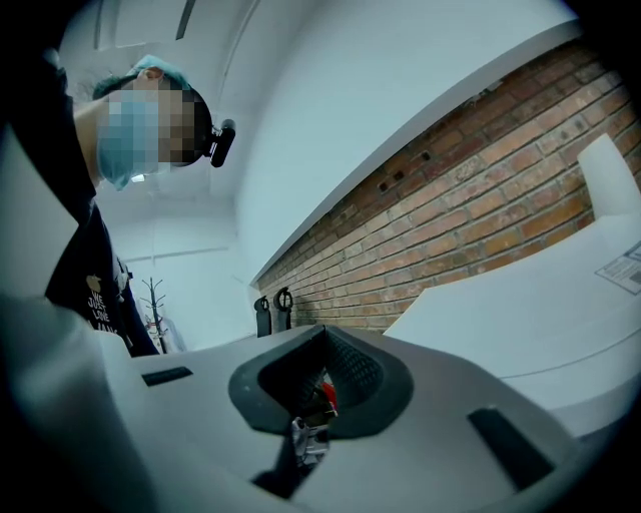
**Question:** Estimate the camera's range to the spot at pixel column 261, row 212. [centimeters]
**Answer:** 130.0 centimeters

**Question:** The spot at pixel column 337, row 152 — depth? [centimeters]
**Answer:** 53.4 centimeters

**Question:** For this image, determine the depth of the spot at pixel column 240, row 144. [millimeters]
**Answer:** 1601 millimeters

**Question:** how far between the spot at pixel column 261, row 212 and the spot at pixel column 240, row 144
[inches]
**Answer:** 47.9 inches

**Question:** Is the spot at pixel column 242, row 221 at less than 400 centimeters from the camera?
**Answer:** yes

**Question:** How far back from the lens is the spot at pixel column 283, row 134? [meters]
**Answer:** 0.854 meters

